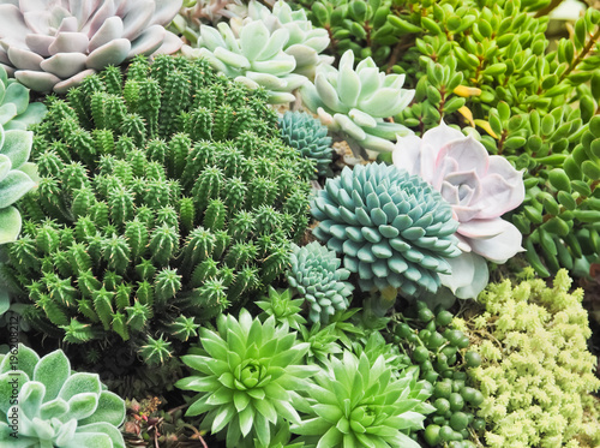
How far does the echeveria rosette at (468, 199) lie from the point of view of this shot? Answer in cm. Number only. 63.8
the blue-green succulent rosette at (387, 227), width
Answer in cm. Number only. 10.2
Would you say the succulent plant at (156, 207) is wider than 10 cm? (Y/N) Y
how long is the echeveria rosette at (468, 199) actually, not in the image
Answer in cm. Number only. 12.2
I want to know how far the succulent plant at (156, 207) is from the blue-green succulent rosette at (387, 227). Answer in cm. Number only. 15.3
